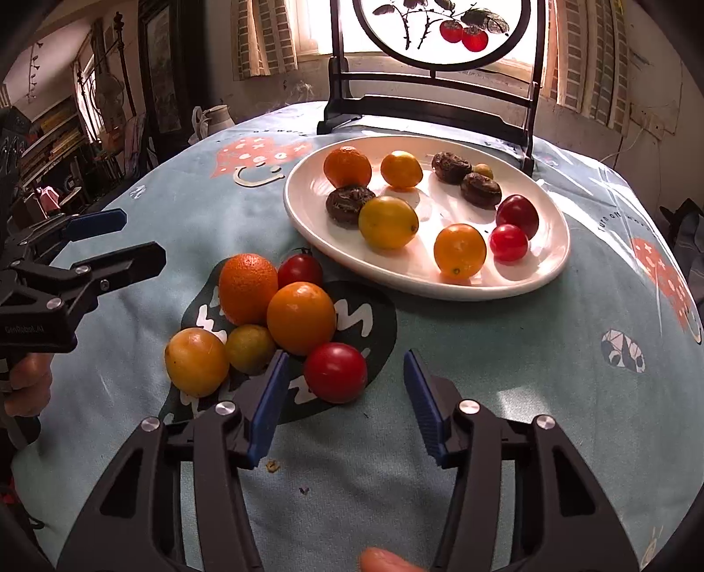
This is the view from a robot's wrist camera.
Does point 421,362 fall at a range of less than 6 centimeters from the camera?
No
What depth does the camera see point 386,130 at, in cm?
40.4 centimeters
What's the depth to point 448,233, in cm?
15.7 centimeters
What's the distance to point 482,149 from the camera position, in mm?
346 millimeters
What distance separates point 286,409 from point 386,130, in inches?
17.4 inches
